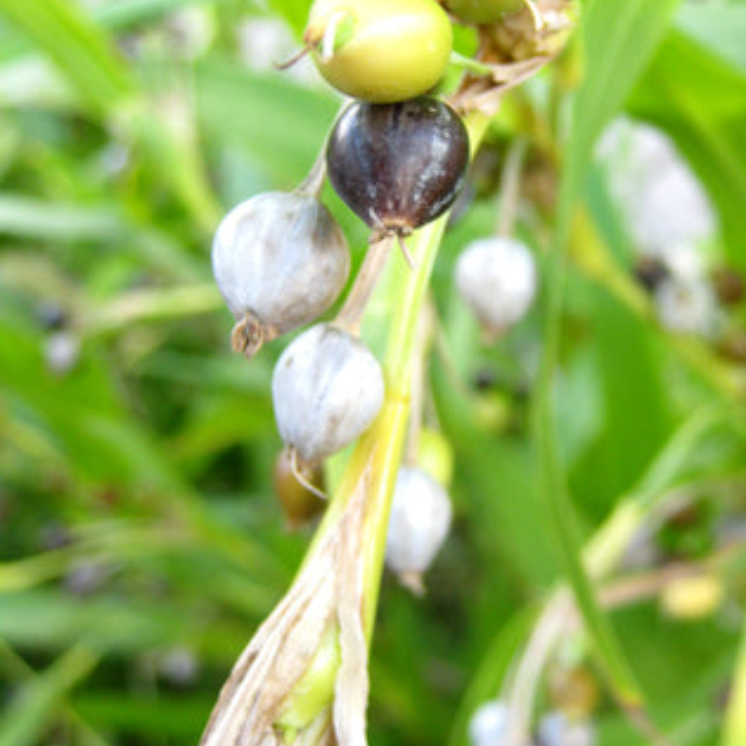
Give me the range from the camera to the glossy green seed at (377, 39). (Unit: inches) 3.7 inches
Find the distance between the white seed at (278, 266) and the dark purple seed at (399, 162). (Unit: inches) 0.4 inches
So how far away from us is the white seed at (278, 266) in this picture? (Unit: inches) 4.1 inches
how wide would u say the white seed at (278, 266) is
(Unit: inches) 0.3 inches
